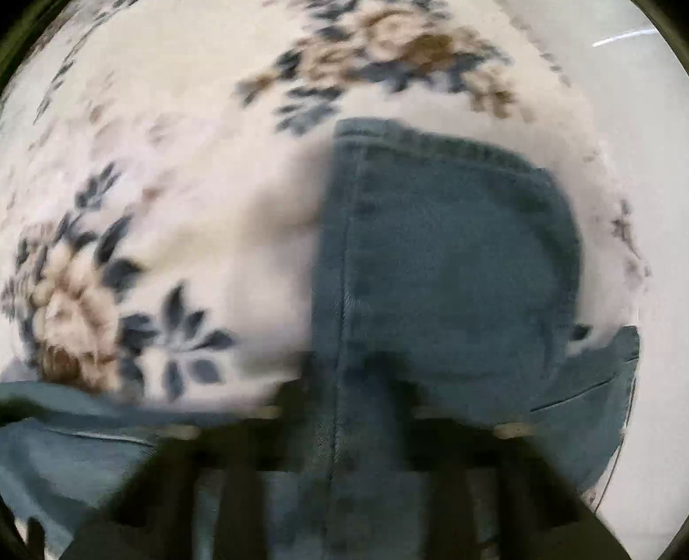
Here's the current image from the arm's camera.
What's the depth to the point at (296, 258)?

approx. 14.3cm

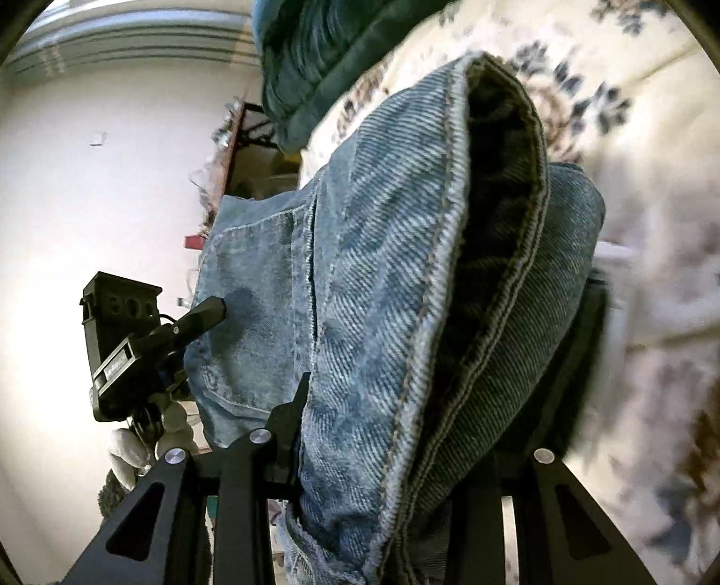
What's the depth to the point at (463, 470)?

approx. 5.9cm

